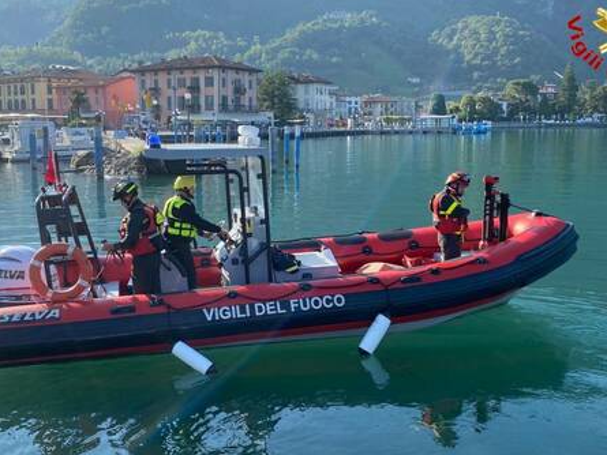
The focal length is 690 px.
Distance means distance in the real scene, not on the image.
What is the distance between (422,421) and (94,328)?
3355 mm

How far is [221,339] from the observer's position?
7.33 meters

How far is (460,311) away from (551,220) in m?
1.95

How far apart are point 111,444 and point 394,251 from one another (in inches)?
187

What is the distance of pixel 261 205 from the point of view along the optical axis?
26.4 ft

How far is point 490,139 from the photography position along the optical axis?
6863 centimetres

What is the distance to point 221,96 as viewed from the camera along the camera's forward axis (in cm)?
7399

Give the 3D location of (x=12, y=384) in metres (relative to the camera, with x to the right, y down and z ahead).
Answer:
(-3.08, 1.67, 7.24)

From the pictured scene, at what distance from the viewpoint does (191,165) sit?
24.1 feet

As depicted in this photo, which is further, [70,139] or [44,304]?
[70,139]

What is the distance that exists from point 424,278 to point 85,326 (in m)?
3.73

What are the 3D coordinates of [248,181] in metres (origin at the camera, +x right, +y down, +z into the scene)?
(-0.64, -0.53, 8.04)

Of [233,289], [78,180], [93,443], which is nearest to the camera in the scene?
[93,443]

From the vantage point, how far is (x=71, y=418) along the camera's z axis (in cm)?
653

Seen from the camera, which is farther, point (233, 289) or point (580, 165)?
point (580, 165)

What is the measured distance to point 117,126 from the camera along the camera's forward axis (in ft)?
238

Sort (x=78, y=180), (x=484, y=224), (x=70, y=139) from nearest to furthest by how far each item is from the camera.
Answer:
(x=484, y=224) → (x=78, y=180) → (x=70, y=139)

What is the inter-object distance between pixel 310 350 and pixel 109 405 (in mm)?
2443

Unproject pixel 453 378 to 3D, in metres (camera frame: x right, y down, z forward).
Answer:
(1.60, 1.61, 7.48)

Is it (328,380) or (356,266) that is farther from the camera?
(356,266)

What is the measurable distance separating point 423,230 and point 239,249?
3004 millimetres

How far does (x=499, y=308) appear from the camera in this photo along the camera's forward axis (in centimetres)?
946

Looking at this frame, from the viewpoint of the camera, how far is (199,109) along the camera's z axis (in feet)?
243
